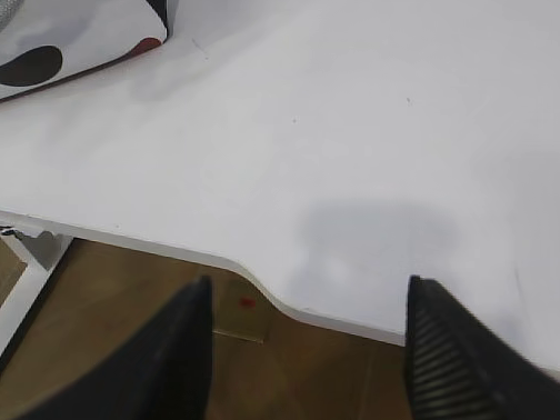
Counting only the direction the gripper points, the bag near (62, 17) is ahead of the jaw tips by 356 mm.
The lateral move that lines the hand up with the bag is 183 mm to the left.
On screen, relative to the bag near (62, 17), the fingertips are lower.
